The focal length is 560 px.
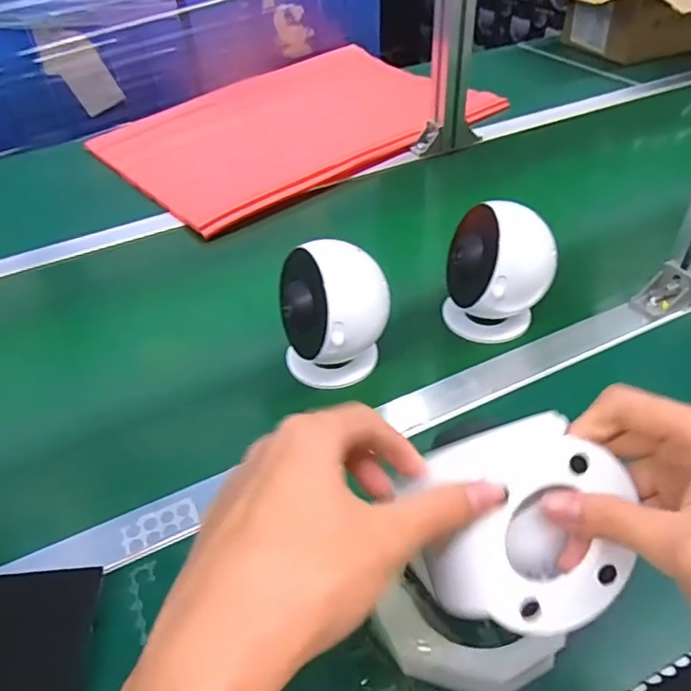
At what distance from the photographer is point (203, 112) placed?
101.3 cm

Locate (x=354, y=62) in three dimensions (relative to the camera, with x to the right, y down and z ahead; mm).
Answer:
(18, -556, 1108)

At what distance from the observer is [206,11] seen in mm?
987

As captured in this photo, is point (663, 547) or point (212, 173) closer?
point (663, 547)

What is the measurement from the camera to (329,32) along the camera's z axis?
43.18 inches

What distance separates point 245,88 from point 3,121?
41.6 centimetres

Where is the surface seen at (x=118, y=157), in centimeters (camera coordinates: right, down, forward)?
(-36.7, -30.5, 91.1)

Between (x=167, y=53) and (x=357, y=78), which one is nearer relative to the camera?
(x=167, y=53)

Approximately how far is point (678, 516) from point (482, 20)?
1.974m

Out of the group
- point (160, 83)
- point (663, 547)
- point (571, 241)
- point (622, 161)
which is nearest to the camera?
point (663, 547)

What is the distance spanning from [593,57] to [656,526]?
1.135 metres

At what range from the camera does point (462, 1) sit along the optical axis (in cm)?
71.9

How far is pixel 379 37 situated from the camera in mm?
1145

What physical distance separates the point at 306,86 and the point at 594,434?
102.2 cm

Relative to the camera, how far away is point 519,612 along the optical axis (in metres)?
0.248

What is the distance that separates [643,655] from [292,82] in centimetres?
105.5

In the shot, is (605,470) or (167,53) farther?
(167,53)

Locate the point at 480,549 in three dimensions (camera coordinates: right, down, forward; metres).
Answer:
(0.059, 0.089, 0.245)

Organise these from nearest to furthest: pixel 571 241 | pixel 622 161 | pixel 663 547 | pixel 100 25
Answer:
pixel 663 547 < pixel 100 25 < pixel 622 161 < pixel 571 241

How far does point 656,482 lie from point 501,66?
1.106 meters

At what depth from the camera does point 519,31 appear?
1.760 metres

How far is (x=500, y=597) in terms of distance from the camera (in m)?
0.247

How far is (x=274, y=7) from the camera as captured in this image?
101.8 cm
